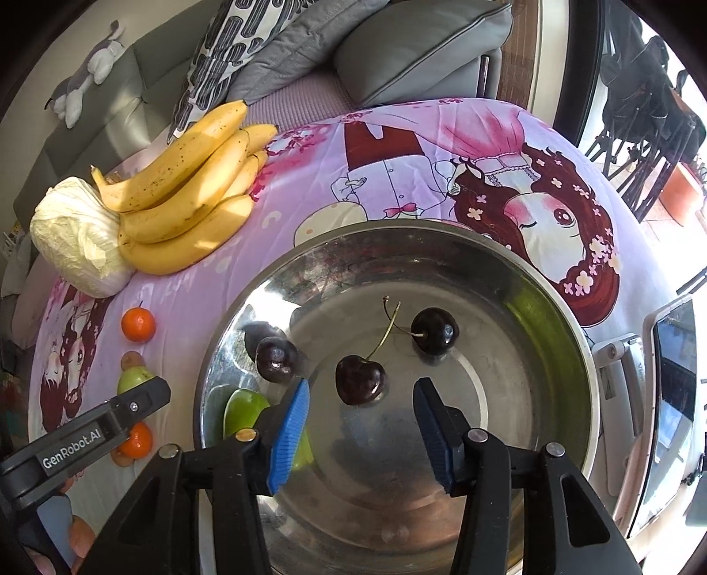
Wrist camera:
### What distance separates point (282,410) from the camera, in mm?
Measured from the camera, point (282,410) is 92 mm away.

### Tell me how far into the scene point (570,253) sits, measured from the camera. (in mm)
Seen from the camera, point (570,253) lies at a depth of 160 mm.

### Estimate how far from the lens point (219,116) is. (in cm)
The depth of point (219,116) is 17.5 cm.

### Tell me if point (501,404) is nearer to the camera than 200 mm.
Yes

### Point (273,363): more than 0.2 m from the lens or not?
No

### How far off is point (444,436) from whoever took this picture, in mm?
Point (444,436) is at a depth of 74 mm.

